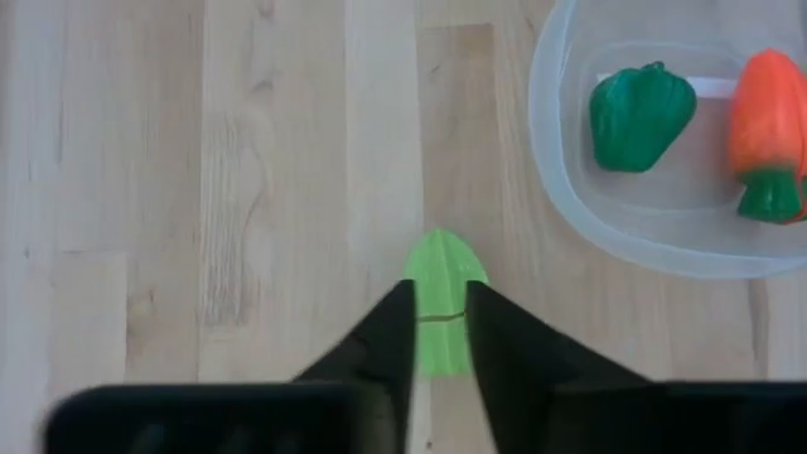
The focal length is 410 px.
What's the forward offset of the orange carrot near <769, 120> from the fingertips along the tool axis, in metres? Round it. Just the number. 0.12
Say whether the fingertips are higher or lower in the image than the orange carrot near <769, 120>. lower
